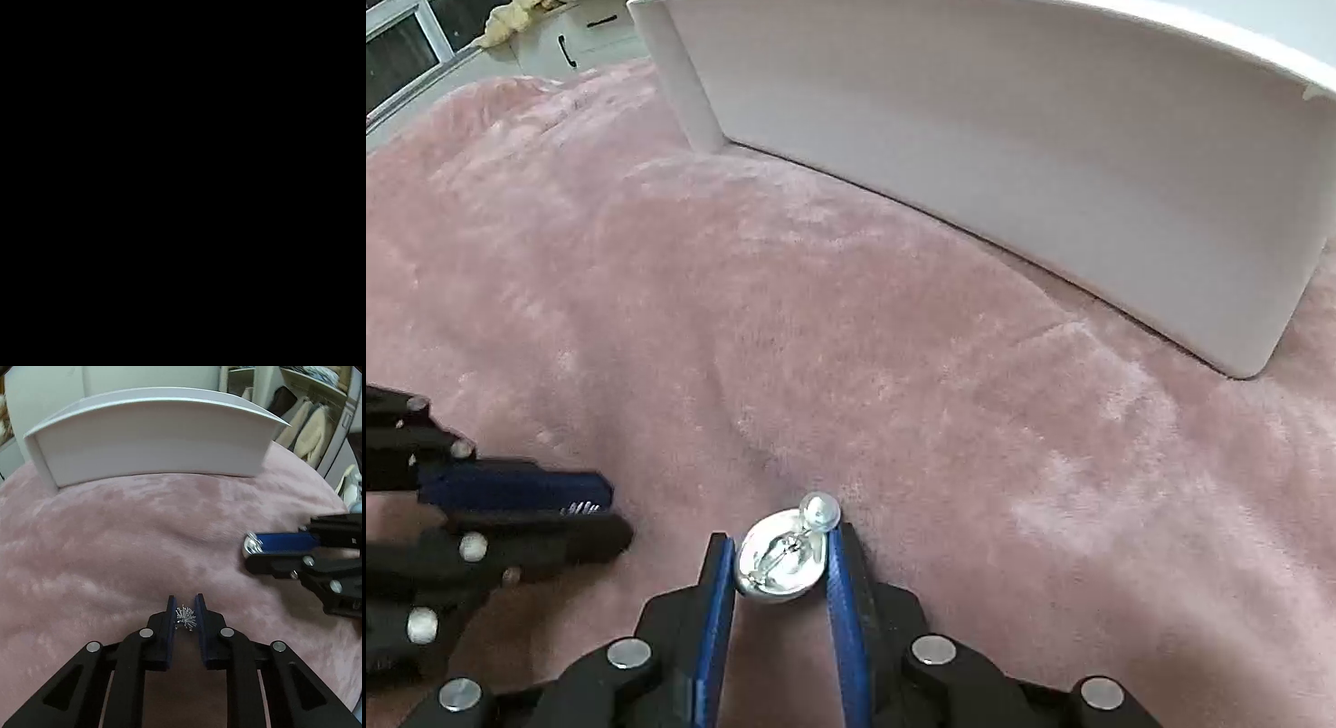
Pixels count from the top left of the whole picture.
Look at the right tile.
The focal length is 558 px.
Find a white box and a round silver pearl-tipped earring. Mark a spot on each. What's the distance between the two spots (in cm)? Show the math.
White box: at (1037, 164), depth ≈ 13.5 cm
Round silver pearl-tipped earring: at (780, 569), depth ≈ 12.1 cm
Difference across the image ≈ 12.7 cm
Depth difference = 13.5 - 12.1 = 1.4 cm
Total distance = sqrt(difference across the image^2 + depth difference^2) = sqrt(12.7^2 + 1.4^2) = 12.8 cm
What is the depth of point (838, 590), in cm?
10.2
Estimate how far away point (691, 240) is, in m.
0.206
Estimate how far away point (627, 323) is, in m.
0.199
